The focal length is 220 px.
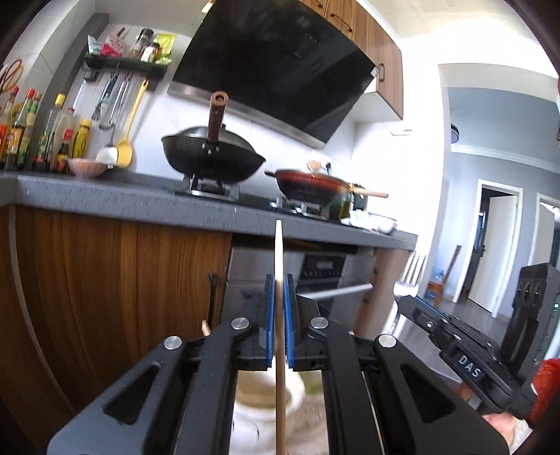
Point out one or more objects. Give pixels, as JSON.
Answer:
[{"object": "wall shelf", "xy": [122, 63]}, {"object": "white ceramic holder", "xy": [259, 413]}, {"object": "wooden chopstick", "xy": [279, 245]}]

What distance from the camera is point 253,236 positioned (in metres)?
0.494

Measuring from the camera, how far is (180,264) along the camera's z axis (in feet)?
1.211

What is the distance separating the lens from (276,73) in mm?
775

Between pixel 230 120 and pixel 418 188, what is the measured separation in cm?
105.7

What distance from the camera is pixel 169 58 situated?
569 millimetres

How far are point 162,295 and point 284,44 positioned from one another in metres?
0.998

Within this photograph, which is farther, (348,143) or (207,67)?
(348,143)

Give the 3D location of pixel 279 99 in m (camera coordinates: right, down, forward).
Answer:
(0.012, -0.614, 0.887)

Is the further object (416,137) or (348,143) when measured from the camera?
(348,143)

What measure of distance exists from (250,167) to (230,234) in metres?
0.312

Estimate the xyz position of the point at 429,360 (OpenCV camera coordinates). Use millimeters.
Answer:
(1190, 1021, 1124)

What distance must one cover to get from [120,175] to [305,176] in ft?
2.375

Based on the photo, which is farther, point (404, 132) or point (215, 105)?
point (404, 132)

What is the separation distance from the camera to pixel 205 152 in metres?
0.519

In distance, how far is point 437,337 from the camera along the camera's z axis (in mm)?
115

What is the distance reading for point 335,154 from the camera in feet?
4.339

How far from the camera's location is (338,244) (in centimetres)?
69.2
